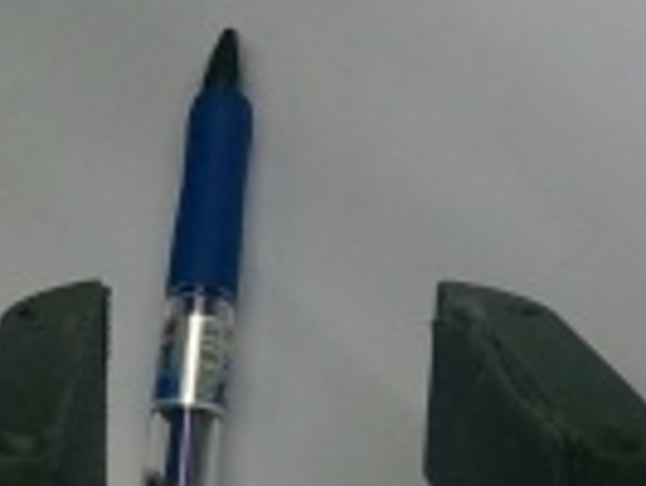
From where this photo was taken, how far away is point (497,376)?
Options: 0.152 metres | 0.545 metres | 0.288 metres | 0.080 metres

0.080 metres

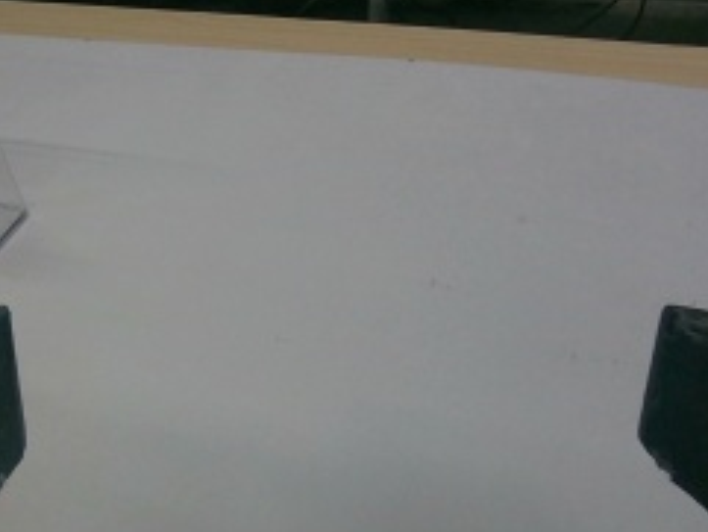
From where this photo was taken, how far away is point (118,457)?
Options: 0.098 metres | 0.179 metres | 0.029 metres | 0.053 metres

0.179 metres

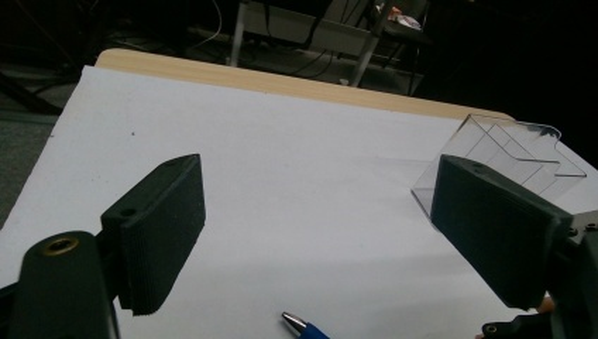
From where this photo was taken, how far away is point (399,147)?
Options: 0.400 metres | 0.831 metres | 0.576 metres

0.400 metres

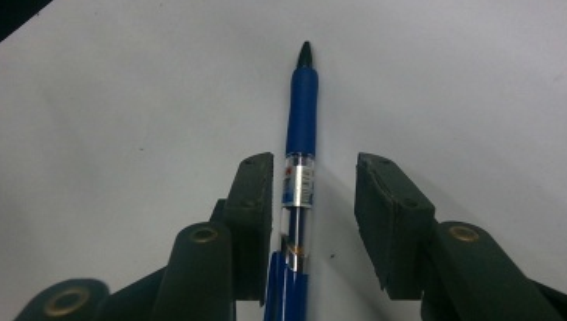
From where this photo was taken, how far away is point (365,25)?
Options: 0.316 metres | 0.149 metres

0.149 metres

